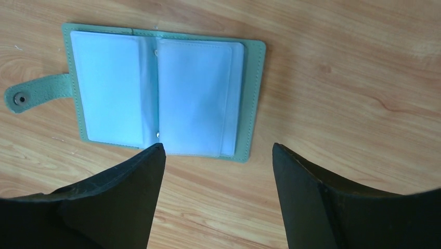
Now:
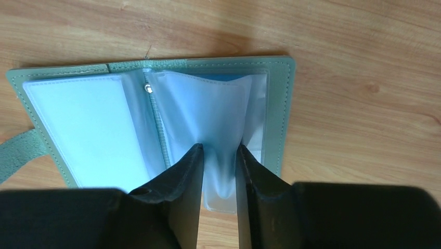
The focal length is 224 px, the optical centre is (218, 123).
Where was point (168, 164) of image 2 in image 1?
[160, 119]
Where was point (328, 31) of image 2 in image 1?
[288, 18]
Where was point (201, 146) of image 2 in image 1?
moved
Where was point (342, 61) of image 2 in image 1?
[300, 43]
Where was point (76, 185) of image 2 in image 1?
[86, 134]
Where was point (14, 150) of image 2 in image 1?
[47, 87]
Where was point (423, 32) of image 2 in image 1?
[360, 25]
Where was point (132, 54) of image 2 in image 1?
[146, 24]
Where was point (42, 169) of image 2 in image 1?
[62, 115]
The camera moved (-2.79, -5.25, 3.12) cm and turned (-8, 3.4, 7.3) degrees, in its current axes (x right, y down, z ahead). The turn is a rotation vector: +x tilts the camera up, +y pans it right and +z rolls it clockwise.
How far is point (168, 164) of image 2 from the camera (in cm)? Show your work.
Match in image 1: (160, 119)
Lens distortion: small
Corrected for the turn = (160, 119) rotated by (8, -3.4, -7.3) degrees = (143, 96)
Disparity in y = 96 − 164 = -68 px
Pixels from centre = 96 − 123 = -27 px
Depth = (focal length × move down − pixels from centre × move ahead) / disparity = (224 × (-5.25) − (-27) × 3.12) / (-68) = (-1176 − (-84.24)) / (-68) = -1091.76 / (-68) = 16.1 cm
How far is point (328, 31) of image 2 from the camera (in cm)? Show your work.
Match in image 1: (288, 18)
Lens distortion: small
Corrected for the turn = (288, 18) rotated by (8, -3.4, -7.3) degrees = (262, -29)
Disparity in x = 262 − 328 = -66 px
Pixels from centre = 262 − 218 = 44 px
Depth = (focal length × move right − pixels from centre × move ahead) / disparity = (224 × (-2.79) − 44 × 3.12) / (-66) = (-624.96 − 137.28) / (-66) = -762.24 / (-66) = 11.5 cm
